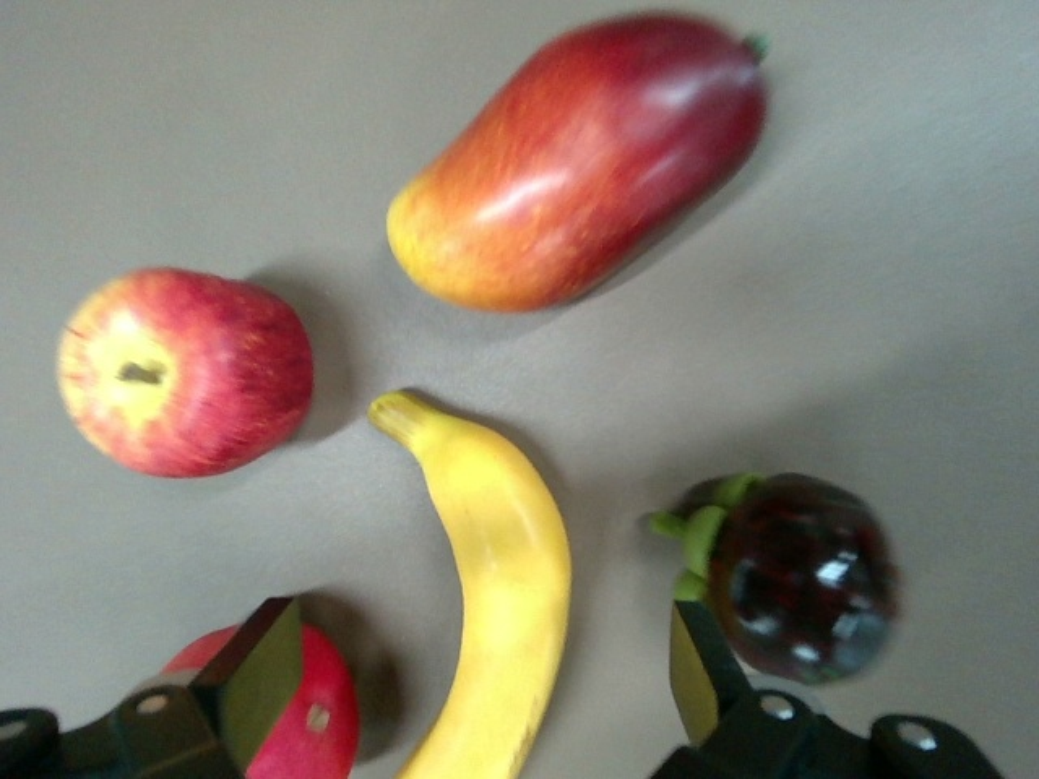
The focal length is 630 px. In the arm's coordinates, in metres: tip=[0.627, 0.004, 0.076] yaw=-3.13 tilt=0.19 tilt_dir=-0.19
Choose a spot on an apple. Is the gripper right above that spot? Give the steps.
Apple: at (185, 365)
Spot straight below the gripper: (518, 577)
Offset right in the picture ≈ -0.094 m
Offset up in the picture ≈ 0.072 m
Picture right, in the arm's axes = (cos(yaw), sin(yaw)) = (cos(-3.13), sin(-3.13)) = (-1.000, -0.012)
Picture up, in the arm's axes = (-sin(yaw), cos(yaw)) = (0.012, -1.000)
Move = offset right × picture right + offset up × picture up = -0.094 × (-1.000, -0.012) + 0.072 × (0.012, -1.000) = (0.095, -0.071) m
Goal = tip + move = (0.627, 0.004) + (0.095, -0.071) = (0.722, -0.067) m
Length of the move = √(0.095² + (-0.071)²) = 0.119 m
Lined up (within 0.02 m)? 0.119 ≥ 0.02, so no
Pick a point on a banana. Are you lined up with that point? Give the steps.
Banana: at (492, 499)
Spot straight below the gripper: (518, 577)
Offset right in the picture ≈ -0.009 m
Offset up in the picture ≈ 0.026 m
Picture right, in the arm's axes = (cos(yaw), sin(yaw)) = (cos(-3.13), sin(-3.13)) = (-1.000, -0.012)
Picture up, in the arm's axes = (-sin(yaw), cos(yaw)) = (0.012, -1.000)
Move = offset right × picture right + offset up × picture up = -0.009 × (-1.000, -0.012) + 0.026 × (0.012, -1.000) = (0.009, -0.026) m
Goal = tip + move = (0.627, 0.004) + (0.009, -0.026) = (0.636, -0.022) m
Length of the move = √(0.009² + (-0.026)²) = 0.028 m
Lined up (within 0.02 m)? 0.028 ≥ 0.02, so no
